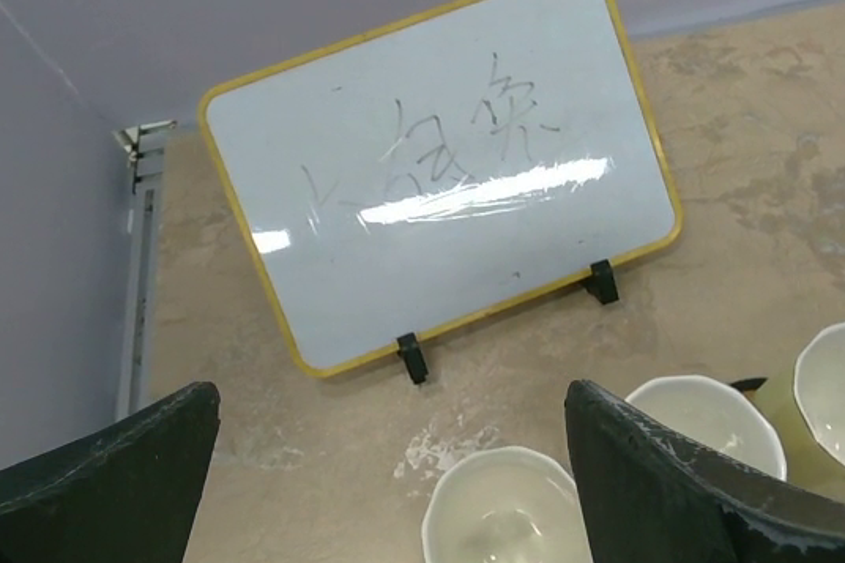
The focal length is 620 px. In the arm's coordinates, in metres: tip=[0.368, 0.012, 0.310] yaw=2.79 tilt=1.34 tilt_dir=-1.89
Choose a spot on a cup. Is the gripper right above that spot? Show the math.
Cup: pixel (708, 412)
Where the gripper would land: (471, 540)
Gap right in the picture ~ 0.134 m
Gap up in the picture ~ 0.049 m
Picture right, in the arm's axes = (cos(yaw), sin(yaw)) = (cos(2.79), sin(2.79)) = (-0.939, 0.344)
Picture up, in the arm's axes = (-sin(yaw), cos(yaw)) = (-0.344, -0.939)
Move = gap right * picture right + gap up * picture up = 0.134 * (-0.939, 0.344) + 0.049 * (-0.344, -0.939) = (-0.143, 0.000) m
Target = tip + move = (0.368, 0.012) + (-0.143, 0.000) = (0.225, 0.012) m
Distance to move = sqrt((-0.143)**2 + 0.000**2) = 0.143 m
Lined up (within 0.02 m)? 0.143 >= 0.02, so no
